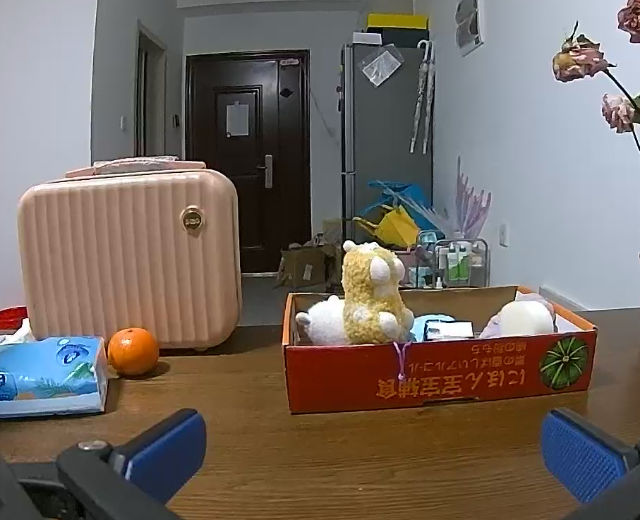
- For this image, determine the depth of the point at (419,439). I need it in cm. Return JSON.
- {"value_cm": 44.2}
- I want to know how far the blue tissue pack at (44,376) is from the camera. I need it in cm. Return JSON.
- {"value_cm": 48.0}
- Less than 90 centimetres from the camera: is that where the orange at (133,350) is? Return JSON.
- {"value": true}
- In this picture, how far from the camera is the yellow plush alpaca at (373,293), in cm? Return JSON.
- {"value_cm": 49.1}
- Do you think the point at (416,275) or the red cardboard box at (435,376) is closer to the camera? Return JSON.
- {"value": "red cardboard box at (435,376)"}
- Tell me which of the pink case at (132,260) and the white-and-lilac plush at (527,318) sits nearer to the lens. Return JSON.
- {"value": "white-and-lilac plush"}
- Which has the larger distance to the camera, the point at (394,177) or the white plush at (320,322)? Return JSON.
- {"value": "point at (394,177)"}
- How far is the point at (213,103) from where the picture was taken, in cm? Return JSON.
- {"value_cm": 486.9}
